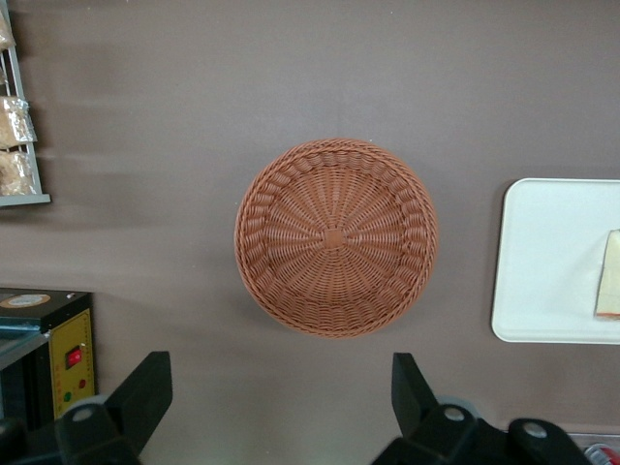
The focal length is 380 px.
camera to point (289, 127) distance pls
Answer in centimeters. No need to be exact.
57 cm
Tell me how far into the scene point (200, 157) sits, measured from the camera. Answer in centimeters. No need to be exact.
58 cm
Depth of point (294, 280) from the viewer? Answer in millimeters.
593 mm
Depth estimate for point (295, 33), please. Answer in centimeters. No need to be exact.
55 cm
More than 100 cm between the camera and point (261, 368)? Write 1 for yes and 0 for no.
0
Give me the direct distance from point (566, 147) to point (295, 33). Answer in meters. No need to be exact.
0.44 m
